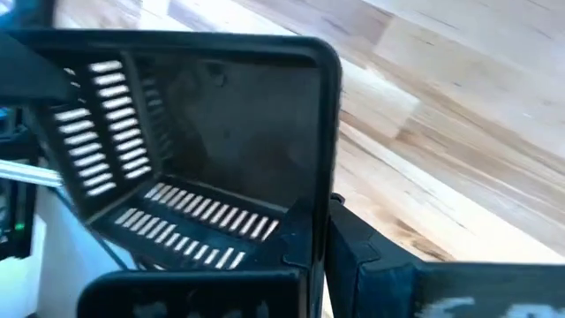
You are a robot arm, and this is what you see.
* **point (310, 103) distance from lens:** 13.0 centimetres
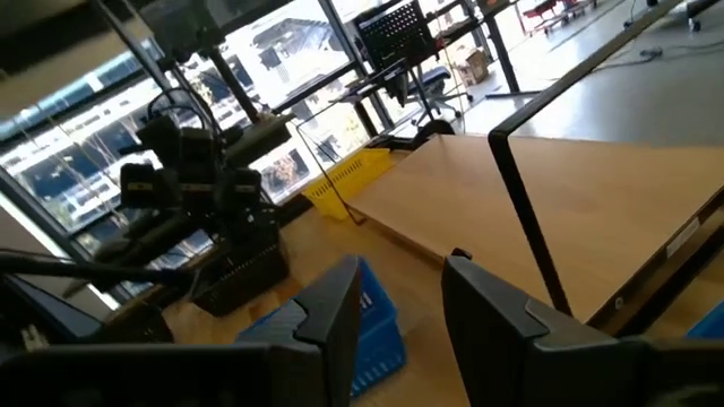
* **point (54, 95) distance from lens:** 264.1 centimetres
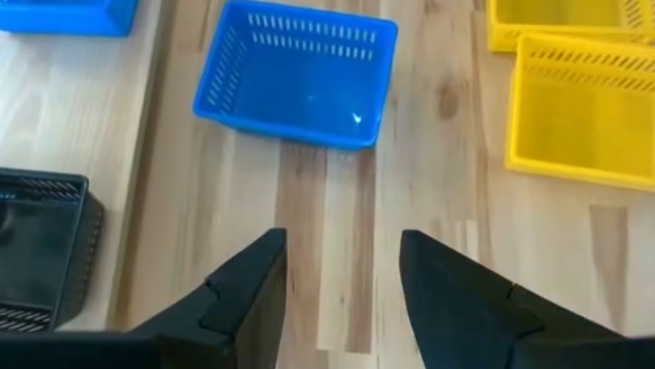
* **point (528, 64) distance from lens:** 37.9 centimetres
